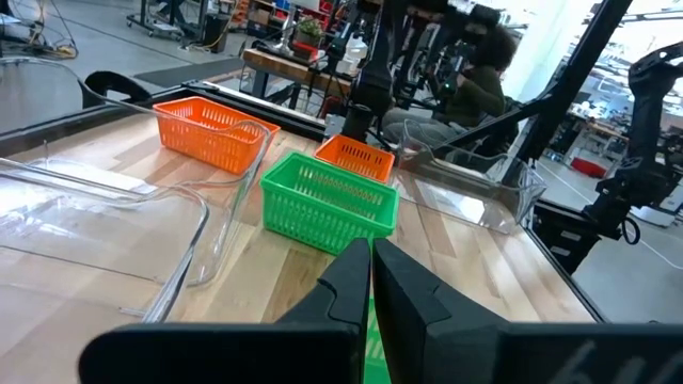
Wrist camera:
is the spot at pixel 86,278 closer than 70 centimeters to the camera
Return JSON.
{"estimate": true}

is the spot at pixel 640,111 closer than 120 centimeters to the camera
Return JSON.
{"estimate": true}

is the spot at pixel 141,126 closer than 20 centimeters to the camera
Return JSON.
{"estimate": false}

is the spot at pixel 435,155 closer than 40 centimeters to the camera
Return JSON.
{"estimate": false}

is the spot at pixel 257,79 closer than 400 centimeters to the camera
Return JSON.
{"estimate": true}

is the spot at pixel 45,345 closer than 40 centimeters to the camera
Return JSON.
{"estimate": true}

